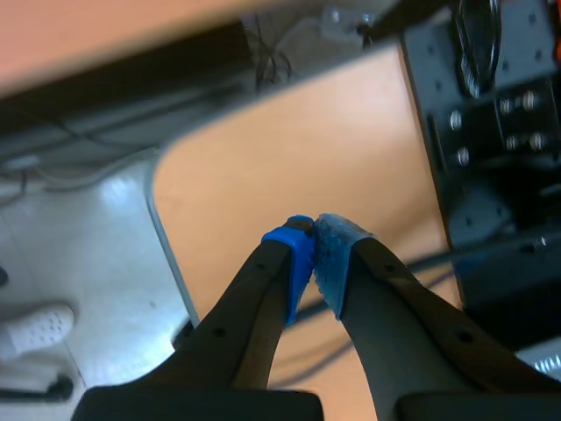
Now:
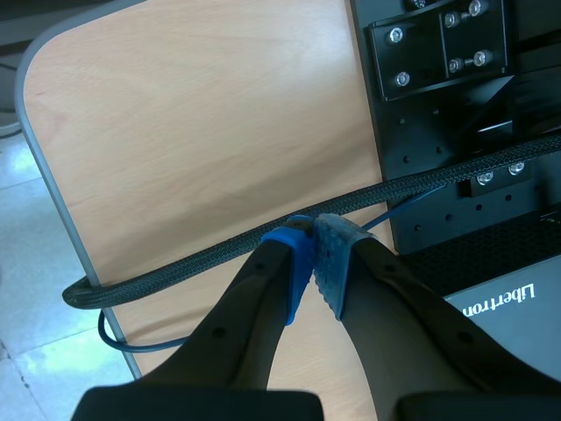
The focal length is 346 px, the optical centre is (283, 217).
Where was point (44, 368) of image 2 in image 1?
hidden
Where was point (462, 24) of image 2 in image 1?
[516, 111]
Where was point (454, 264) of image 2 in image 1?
[521, 319]
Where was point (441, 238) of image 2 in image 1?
[505, 291]
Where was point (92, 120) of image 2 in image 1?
[203, 203]
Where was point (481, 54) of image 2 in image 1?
[537, 140]
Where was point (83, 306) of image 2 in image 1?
hidden
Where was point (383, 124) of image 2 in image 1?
[446, 193]
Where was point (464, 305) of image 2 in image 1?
[535, 361]
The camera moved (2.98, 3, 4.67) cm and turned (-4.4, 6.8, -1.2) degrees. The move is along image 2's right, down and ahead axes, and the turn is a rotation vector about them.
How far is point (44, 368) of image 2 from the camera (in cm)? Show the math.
In image 1: hidden, so can't triangulate
Depth: about 104.1 cm
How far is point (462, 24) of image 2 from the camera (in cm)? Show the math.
In image 1: (516, 111)
Lens distortion: small
With the camera's turn undone = (516, 111) rotated by (4.4, -6.8, 1.2) degrees = (468, 94)
Disparity in y = 94 - 24 = 70 px
Pixels from centre = 94 - 217 = -123 px
Depth = (focal length * move down - pixels from centre * move ahead) / disparity = (346 * 3 - (-123) * 4.67) / 70 = (1038 - (-574.41)) / 70 = 1612.41 / 70 = 23.0 cm
